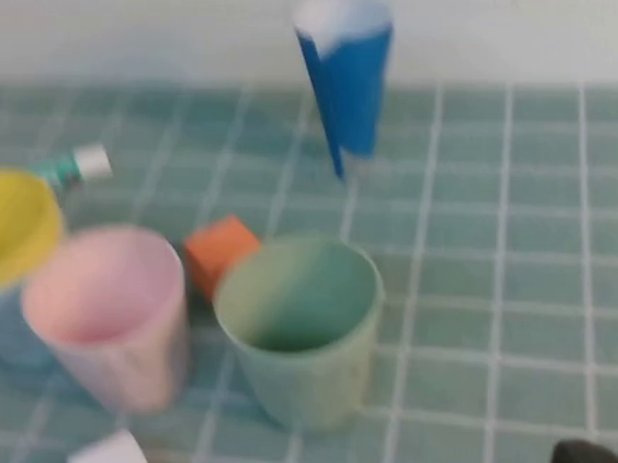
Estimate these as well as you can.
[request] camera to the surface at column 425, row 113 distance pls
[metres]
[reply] It's 0.591 m away.
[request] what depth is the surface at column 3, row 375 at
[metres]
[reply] It's roughly 0.468 m from the lens.
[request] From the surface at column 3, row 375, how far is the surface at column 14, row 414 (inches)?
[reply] approx 1.1 in
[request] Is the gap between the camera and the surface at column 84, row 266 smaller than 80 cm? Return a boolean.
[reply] True
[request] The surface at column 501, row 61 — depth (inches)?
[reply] 23.4 in or so.
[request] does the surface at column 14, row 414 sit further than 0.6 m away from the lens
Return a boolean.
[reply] False
